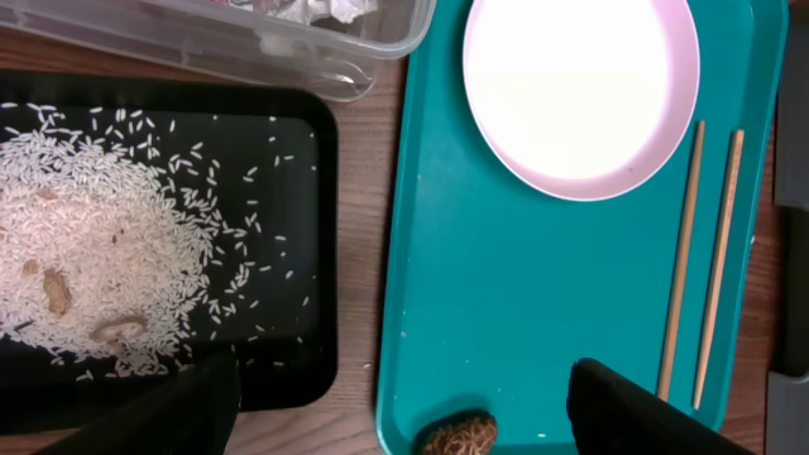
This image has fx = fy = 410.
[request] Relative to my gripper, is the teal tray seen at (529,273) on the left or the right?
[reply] Right
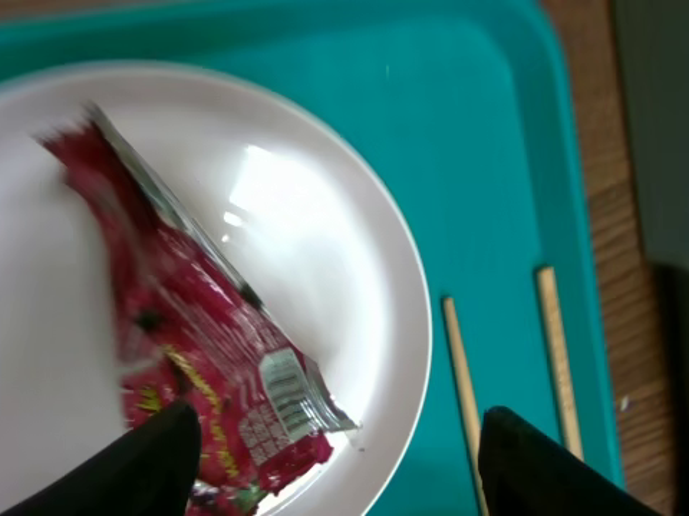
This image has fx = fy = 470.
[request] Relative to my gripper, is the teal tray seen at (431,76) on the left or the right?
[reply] Right
